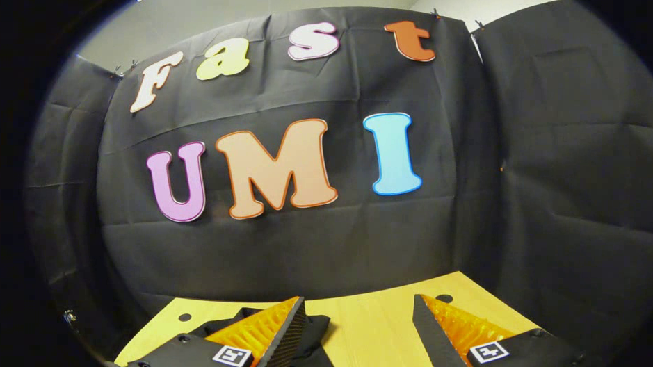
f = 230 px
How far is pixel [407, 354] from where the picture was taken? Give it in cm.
31.9 cm.
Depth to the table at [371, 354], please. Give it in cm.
34.0 cm.
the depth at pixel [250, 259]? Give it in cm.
71.7 cm.
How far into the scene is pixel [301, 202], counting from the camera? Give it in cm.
72.1 cm.
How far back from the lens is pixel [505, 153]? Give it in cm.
73.0 cm.
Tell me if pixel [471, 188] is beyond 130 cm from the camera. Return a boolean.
False
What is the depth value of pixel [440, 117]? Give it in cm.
72.3 cm.
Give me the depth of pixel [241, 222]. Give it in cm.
72.2 cm.
